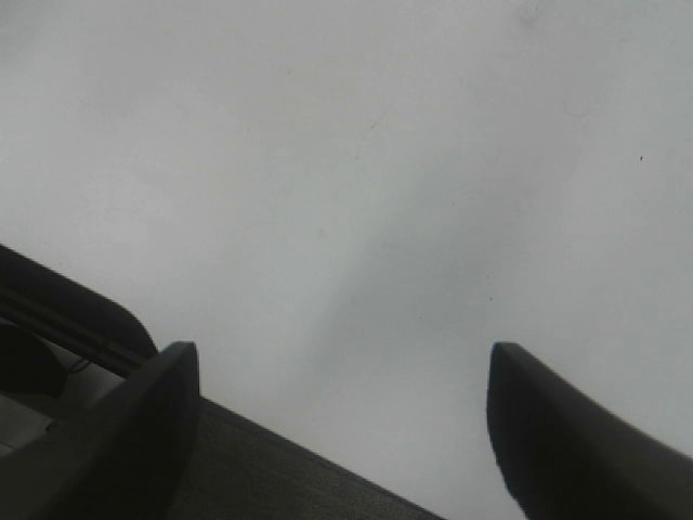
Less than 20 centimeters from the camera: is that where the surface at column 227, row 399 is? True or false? False
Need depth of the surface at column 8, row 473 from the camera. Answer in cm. 6.8 centimeters or so.
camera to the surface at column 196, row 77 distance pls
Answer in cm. 32.0 centimeters, roughly.
